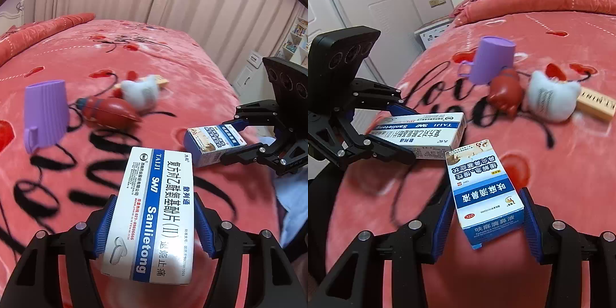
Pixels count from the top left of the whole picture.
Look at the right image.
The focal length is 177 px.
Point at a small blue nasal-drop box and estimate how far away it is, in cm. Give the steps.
Position in the image: (485, 191)
Opposite edges: (454, 204), (508, 177)
Span in the image = √((508 − 454)² + (204 − 177)²) = 60 px
Actual span ≈ 3.6 cm
Distance = focal length × actual span ÷ span in the image = 177 × 3.6 ÷ 60 = 10.6 cm
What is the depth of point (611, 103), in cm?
14.4
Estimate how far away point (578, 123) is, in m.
0.163
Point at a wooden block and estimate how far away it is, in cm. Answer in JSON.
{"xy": [596, 104], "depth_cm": 14.9}
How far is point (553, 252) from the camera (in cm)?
6.3
